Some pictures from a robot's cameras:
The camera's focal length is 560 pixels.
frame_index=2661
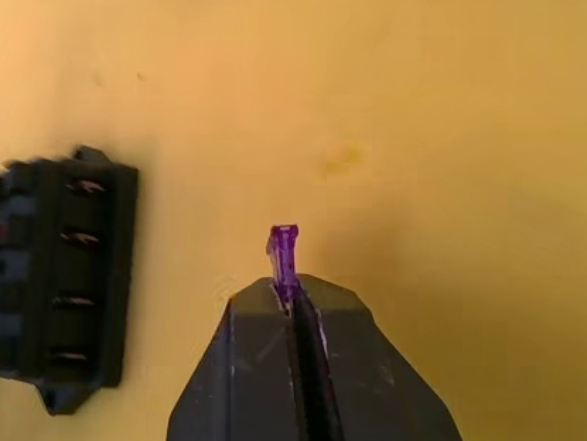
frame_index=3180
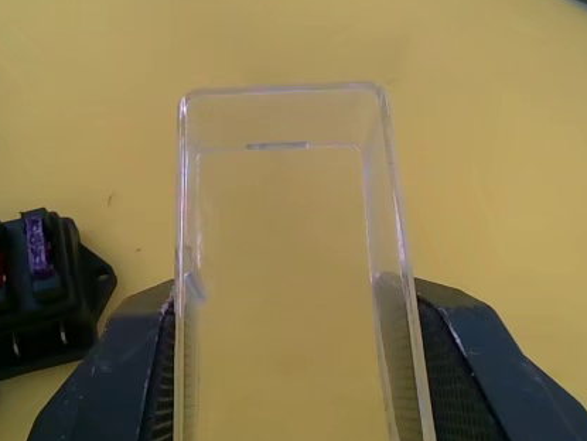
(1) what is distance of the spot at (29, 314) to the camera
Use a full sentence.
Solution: Measured from the camera, the spot at (29, 314) is 16.1 centimeters away.
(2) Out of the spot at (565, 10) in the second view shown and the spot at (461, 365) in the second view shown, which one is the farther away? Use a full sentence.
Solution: Comparing the spot at (461, 365) in the second view shown and the spot at (565, 10) in the second view shown, the more distant object is the spot at (565, 10) in the second view shown.
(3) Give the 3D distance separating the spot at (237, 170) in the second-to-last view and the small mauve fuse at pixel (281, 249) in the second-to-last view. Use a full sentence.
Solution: The distance separating the spot at (237, 170) in the second-to-last view and the small mauve fuse at pixel (281, 249) in the second-to-last view is roughly 3.6 centimeters.
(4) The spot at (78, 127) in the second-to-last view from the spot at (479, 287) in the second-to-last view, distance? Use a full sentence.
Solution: The 3D distance between the spot at (78, 127) in the second-to-last view and the spot at (479, 287) in the second-to-last view comes to 15.0 centimeters.
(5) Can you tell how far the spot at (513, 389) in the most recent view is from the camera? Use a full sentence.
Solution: The spot at (513, 389) in the most recent view appears at a camera distance of 6.6 centimeters.
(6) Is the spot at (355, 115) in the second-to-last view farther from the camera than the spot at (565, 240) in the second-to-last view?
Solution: Yes.
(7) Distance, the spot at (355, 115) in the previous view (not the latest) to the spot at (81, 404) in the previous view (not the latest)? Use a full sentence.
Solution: The straight-line distance between the spot at (355, 115) in the previous view (not the latest) and the spot at (81, 404) in the previous view (not the latest) is 11.4 centimeters.
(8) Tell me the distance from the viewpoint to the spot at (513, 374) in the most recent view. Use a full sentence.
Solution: The image puts the spot at (513, 374) in the most recent view at a depth of 6.8 centimeters.
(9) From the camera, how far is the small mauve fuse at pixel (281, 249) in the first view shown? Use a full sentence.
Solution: From where the picture was taken, the small mauve fuse at pixel (281, 249) in the first view shown is about 10.1 centimeters away.
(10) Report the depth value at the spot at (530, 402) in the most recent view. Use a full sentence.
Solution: The spot at (530, 402) in the most recent view has a depth from the camera of 6.4 centimeters.
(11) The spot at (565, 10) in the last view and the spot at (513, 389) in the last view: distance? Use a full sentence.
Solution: The distance separating the spot at (565, 10) in the last view and the spot at (513, 389) in the last view is roughly 28.6 centimeters.
